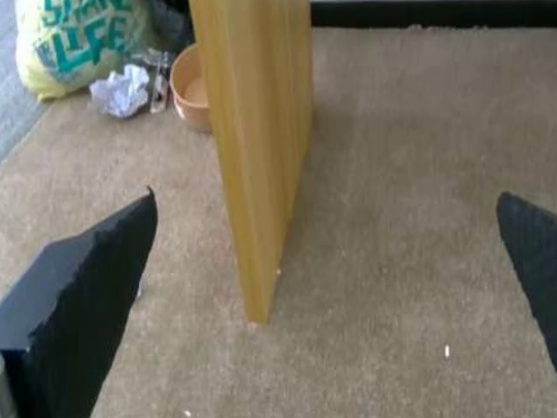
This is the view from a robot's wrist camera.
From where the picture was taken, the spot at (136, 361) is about 52.0 cm away.
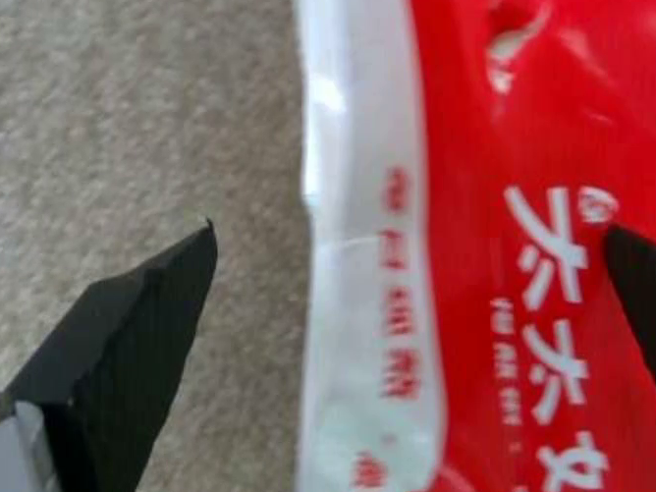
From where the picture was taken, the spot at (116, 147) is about 14.9 cm away.
